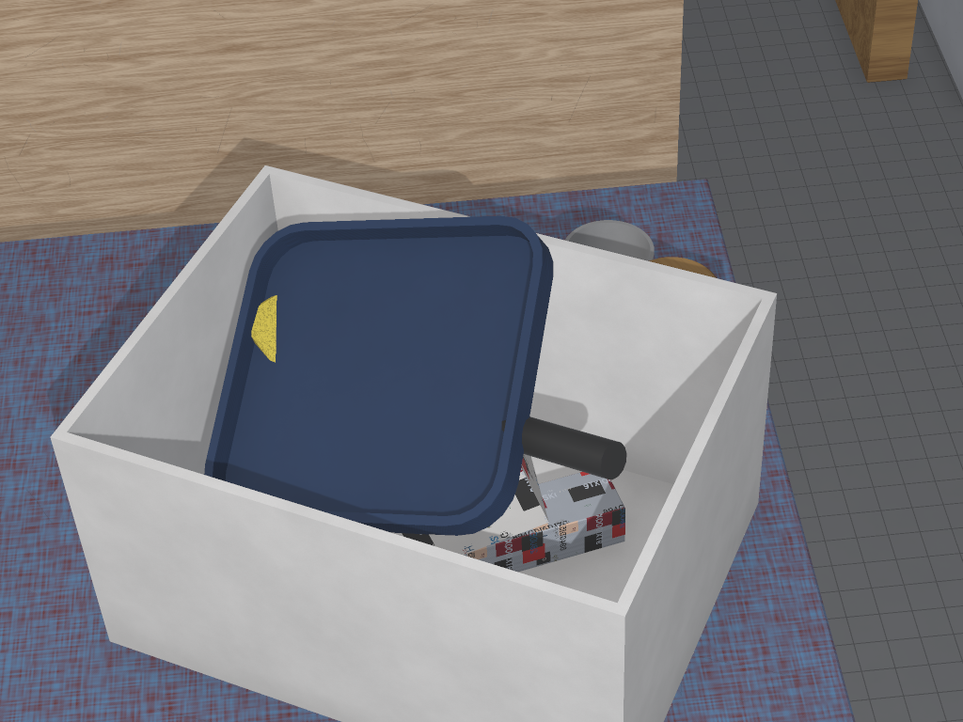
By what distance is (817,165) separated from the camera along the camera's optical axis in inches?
125.97

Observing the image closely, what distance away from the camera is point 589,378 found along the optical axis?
145.6 cm

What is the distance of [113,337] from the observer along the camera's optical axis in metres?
1.647

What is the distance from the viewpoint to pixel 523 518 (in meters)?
1.356

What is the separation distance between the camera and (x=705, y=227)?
1717 mm

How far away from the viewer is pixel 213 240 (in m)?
1.395

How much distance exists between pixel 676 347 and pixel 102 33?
73.9cm

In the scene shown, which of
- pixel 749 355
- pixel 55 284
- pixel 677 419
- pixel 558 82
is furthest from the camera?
pixel 558 82

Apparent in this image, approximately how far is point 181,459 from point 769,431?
18.31 inches

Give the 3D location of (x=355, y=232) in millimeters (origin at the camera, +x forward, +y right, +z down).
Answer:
(1366, -89, -91)

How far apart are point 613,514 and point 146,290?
499mm

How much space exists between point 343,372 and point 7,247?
53.0 centimetres

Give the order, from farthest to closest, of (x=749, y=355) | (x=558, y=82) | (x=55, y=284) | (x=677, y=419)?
(x=558, y=82)
(x=55, y=284)
(x=677, y=419)
(x=749, y=355)

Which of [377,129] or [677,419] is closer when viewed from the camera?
[677,419]

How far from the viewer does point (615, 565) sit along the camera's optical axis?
1.444 m

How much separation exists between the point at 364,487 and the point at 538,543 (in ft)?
0.611

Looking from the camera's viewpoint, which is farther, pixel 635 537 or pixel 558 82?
pixel 558 82

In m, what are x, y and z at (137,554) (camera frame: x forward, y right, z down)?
(1.317, -0.235, 0.132)

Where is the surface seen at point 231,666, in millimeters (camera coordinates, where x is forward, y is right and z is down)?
(1368, -177, 216)

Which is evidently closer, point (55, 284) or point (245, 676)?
point (245, 676)

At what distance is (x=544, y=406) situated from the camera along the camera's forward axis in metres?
1.499

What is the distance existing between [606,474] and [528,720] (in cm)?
17.6

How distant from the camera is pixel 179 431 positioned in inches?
55.78
